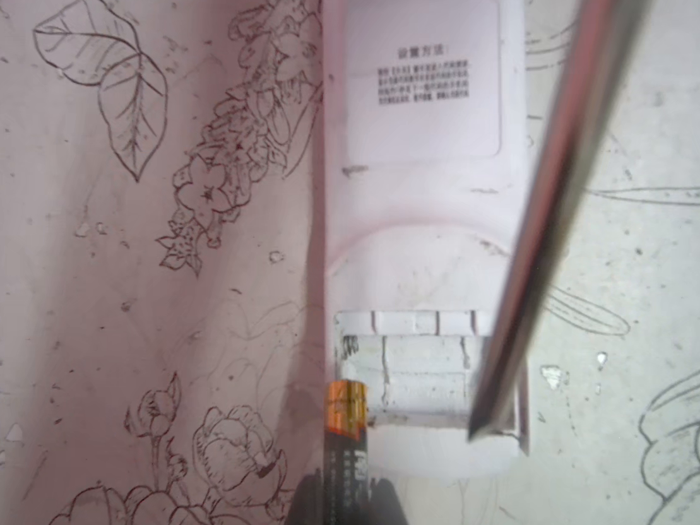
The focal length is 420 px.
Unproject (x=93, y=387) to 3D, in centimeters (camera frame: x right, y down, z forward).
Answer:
(-8.8, 4.0, 14.5)

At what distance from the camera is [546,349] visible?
0.125 metres

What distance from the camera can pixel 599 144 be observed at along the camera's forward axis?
0.125 meters

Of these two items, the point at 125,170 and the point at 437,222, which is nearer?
the point at 437,222

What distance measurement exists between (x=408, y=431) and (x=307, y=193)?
0.073 m

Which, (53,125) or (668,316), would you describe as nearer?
(668,316)

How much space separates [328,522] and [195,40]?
14.0 centimetres

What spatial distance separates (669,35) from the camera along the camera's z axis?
0.401ft

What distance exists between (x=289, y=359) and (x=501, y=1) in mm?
114

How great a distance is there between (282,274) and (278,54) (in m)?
0.067

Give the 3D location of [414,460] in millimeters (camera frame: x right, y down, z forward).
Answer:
(17, 50, 114)

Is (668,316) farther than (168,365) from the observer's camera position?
No

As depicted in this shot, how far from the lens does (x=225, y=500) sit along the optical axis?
0.137 meters

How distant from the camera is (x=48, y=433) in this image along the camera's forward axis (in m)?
0.146

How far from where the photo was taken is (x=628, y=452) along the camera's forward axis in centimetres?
12.1

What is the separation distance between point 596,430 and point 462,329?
51 millimetres

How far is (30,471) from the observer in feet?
0.482

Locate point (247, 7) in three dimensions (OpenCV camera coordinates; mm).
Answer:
(-34, -79, 140)

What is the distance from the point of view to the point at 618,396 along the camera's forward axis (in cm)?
12.2

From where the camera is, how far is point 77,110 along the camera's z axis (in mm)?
148

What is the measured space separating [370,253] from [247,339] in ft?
0.169
